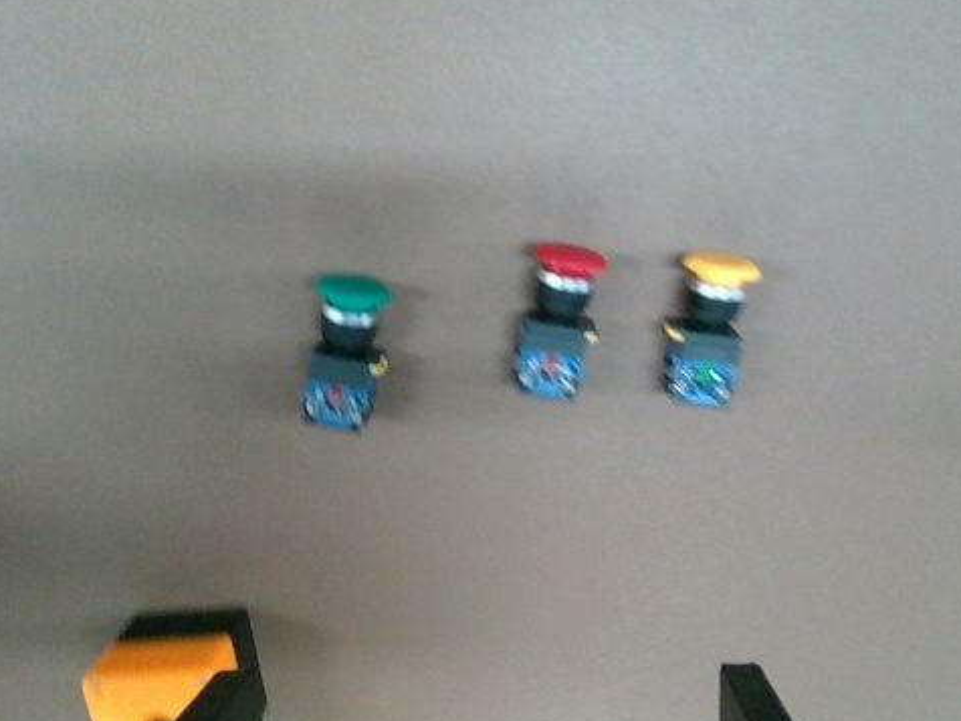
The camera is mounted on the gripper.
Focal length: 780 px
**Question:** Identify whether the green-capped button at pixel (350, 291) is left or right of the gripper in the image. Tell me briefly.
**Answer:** Left for the green-capped button at pixel (350, 291).

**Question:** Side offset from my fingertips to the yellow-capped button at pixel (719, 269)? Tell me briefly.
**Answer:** Roughly 103 millimeters right.

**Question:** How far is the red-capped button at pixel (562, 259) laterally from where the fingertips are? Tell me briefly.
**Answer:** Probably 23 millimeters right.

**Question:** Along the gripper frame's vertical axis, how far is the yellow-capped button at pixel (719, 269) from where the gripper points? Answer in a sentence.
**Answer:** It's 96 millimeters up in the gripper's frame.

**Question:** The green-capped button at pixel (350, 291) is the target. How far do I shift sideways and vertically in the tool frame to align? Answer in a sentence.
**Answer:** You'd move 83 millimeters left and 84 millimeters up.

